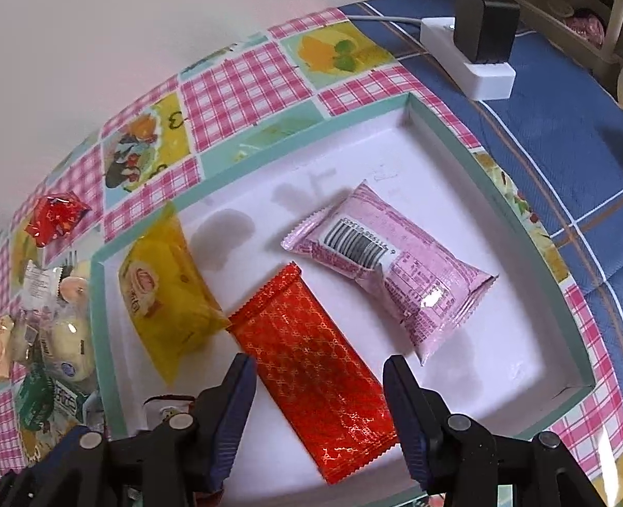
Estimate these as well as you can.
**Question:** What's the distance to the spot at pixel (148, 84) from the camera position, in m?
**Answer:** 0.338

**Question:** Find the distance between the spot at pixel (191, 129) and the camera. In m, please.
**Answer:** 0.296

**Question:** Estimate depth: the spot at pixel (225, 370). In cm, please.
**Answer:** 19.0

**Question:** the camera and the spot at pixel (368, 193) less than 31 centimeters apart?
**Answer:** Yes

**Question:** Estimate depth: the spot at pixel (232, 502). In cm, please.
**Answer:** 15.4

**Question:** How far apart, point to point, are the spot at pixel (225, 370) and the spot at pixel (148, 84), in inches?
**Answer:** 14.6

